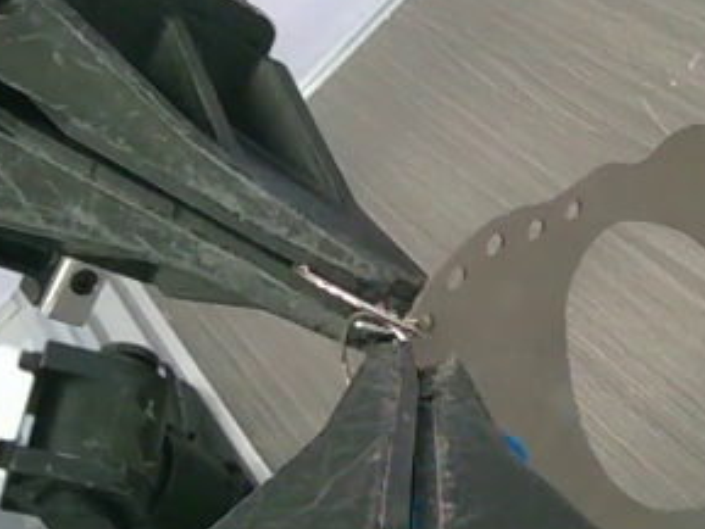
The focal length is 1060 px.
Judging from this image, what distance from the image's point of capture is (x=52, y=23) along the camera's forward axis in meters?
0.164

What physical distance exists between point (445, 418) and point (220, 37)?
119mm

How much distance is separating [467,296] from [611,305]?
8.9cm

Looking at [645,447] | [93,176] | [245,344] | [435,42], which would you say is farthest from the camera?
[435,42]

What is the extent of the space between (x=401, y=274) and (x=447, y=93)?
1.776 feet

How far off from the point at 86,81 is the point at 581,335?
1.341 ft

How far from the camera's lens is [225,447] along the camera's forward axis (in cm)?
62.7

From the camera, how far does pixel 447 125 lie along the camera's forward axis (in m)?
0.672

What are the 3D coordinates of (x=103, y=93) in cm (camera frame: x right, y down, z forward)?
(-3.8, -2.6, 16.5)

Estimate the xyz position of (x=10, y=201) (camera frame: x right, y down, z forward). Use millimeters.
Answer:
(-52, -10, 168)

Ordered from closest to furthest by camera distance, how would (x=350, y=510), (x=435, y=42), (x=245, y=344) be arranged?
(x=350, y=510) < (x=245, y=344) < (x=435, y=42)

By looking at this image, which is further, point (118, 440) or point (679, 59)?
point (679, 59)

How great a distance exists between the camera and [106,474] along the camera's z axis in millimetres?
495

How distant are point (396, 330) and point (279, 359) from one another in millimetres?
494

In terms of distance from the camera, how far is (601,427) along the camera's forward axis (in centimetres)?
50.3

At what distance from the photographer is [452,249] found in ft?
2.023

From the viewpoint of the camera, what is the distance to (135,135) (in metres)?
0.165

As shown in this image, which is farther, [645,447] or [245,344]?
[245,344]

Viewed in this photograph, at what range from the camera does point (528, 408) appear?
532mm

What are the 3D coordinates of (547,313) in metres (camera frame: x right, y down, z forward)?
(0.105, 0.026, 0.555)

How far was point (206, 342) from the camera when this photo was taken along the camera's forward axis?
2.277 feet

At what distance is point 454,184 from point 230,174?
0.485 m
